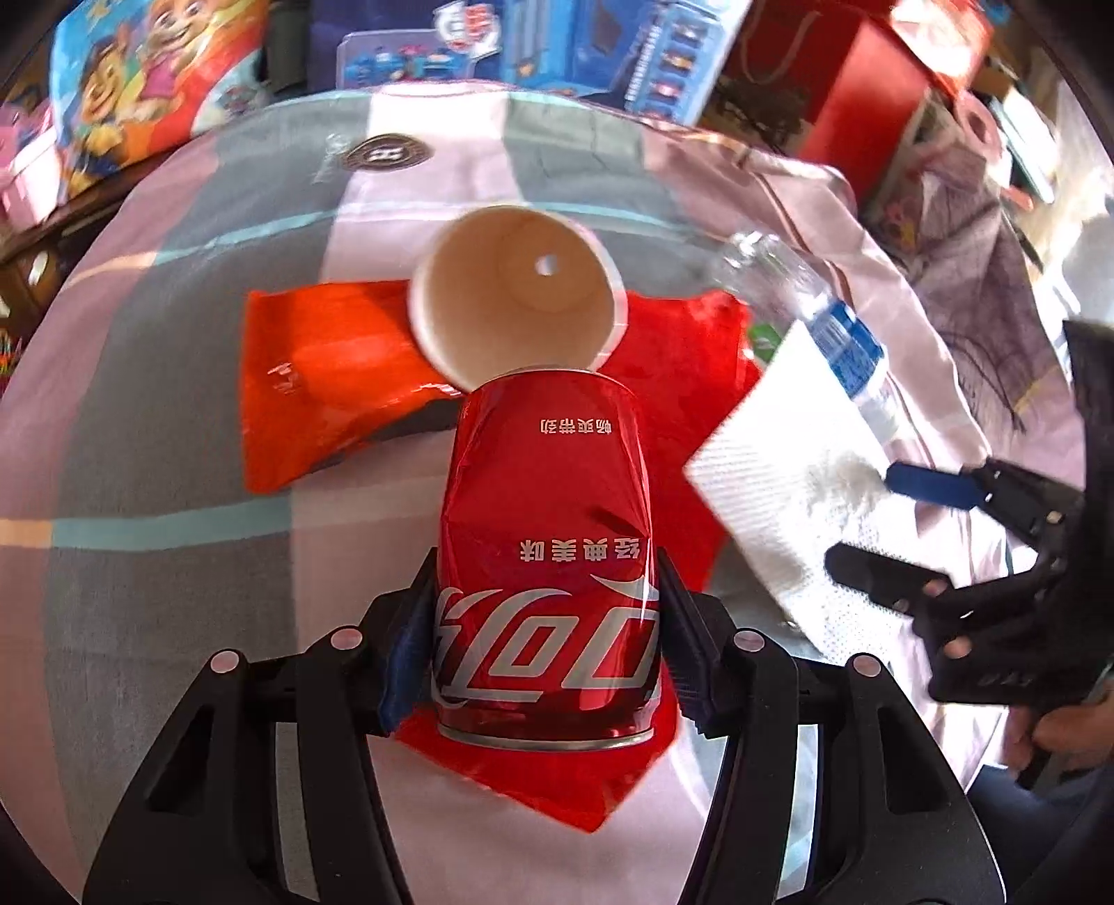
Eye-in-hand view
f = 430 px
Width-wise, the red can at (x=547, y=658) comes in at 5 centimetres.
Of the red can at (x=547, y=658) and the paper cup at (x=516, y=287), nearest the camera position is the red can.
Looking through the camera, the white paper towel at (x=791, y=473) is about 14 centimetres away.
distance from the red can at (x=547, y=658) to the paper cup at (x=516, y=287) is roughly 11 centimetres
